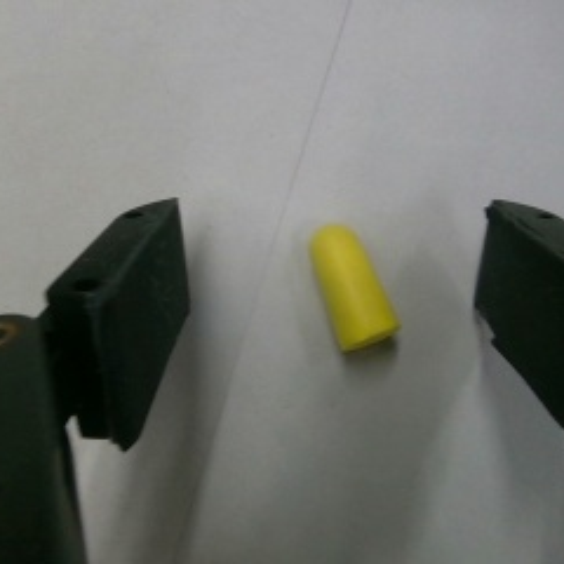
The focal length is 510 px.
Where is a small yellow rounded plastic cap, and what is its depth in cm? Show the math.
Pixel: (353, 287)
Opposite edges: (323, 296), (378, 278)
Size in the image = sqrt((378 - 323)^2 + (296 - 278)^2) = 58 px
Physical size ≈ 1.1 cm
Distance from the camera = focal length * physical size / size in the image = 510 * 1.1 / 58 = 9.7 cm
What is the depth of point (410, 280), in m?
0.109
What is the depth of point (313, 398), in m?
0.102
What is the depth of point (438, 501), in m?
0.099
